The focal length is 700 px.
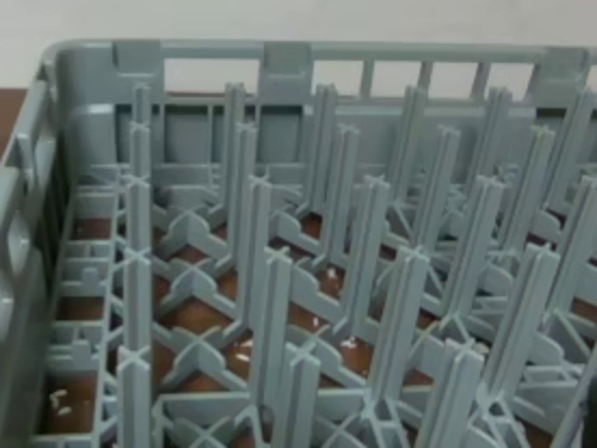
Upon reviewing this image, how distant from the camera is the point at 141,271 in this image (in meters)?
0.29

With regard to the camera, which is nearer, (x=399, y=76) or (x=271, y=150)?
(x=271, y=150)

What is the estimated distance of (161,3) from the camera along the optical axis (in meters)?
0.56

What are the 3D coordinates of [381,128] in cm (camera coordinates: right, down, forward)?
(5.0, -6.0, 44.1)

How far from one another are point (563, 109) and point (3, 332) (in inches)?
14.68

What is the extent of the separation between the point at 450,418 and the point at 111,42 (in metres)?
0.29

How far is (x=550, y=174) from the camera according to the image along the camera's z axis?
1.551 feet

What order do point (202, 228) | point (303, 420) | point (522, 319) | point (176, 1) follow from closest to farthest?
point (303, 420) → point (522, 319) → point (202, 228) → point (176, 1)

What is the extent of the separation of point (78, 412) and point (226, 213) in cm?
16.7

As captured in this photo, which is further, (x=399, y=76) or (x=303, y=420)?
(x=399, y=76)

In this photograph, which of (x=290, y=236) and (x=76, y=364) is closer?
(x=76, y=364)

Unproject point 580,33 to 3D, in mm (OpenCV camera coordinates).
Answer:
(239, -164, 619)

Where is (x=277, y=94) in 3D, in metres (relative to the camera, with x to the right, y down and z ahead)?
(-0.014, -0.083, 0.443)

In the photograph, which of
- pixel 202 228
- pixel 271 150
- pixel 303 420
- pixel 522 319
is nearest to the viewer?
pixel 303 420

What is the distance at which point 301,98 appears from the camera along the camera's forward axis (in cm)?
44.6

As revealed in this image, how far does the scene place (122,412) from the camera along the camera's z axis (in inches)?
8.69

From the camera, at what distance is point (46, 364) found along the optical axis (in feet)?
1.02

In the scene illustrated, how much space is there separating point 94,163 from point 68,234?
0.06 meters

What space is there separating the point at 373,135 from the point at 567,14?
0.27 m

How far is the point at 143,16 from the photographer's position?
1.839ft

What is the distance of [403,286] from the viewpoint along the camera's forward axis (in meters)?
0.29

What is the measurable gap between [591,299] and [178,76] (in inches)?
11.28

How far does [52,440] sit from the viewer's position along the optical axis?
0.28 meters
